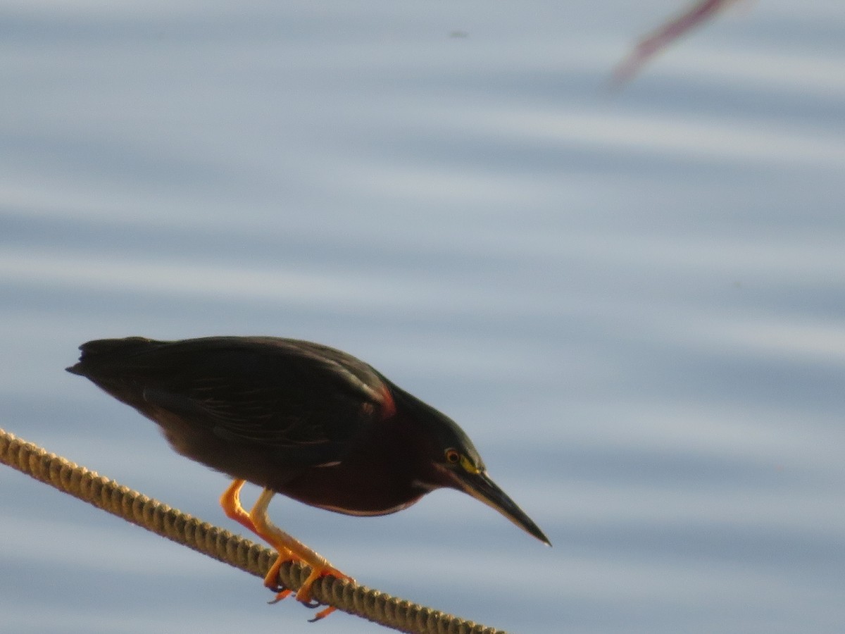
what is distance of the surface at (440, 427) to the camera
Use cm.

118.2 cm

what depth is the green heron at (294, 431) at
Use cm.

118.6 cm

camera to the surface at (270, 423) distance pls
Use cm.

119.6 cm

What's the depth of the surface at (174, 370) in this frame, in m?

1.213 m

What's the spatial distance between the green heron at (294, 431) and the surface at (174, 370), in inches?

3.6 in

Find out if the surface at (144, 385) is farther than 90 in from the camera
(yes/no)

no

